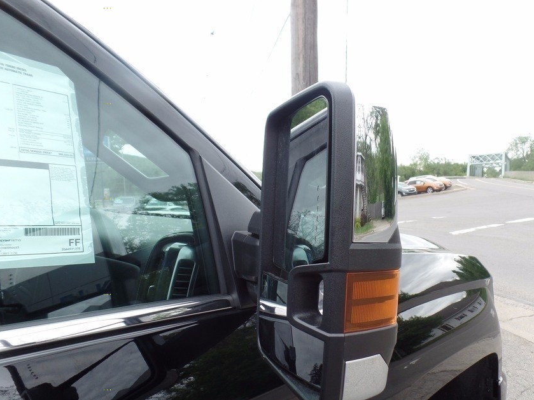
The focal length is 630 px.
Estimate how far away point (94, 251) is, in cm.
85.6
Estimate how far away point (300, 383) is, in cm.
74.9
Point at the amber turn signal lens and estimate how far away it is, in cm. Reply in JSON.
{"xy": [371, 300], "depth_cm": 71.0}
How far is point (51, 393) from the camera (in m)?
0.70
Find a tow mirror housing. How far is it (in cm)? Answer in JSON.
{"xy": [328, 247], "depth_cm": 68.6}
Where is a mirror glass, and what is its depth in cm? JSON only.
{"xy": [307, 186], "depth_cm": 79.9}
